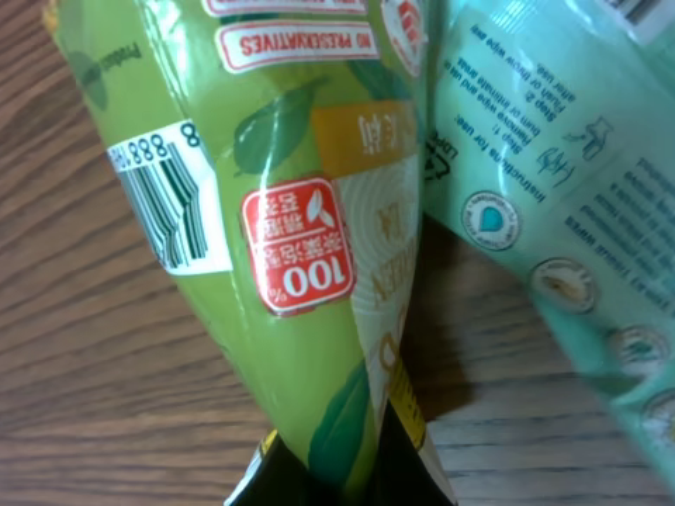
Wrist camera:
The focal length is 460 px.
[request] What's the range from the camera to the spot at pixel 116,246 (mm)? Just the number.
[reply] 160
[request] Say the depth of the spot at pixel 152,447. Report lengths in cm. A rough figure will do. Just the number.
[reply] 18
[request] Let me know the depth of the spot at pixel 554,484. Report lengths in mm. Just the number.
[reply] 127
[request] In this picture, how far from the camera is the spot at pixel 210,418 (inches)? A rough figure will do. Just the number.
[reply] 6
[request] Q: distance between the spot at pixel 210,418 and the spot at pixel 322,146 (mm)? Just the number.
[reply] 134
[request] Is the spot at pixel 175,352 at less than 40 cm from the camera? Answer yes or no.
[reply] yes
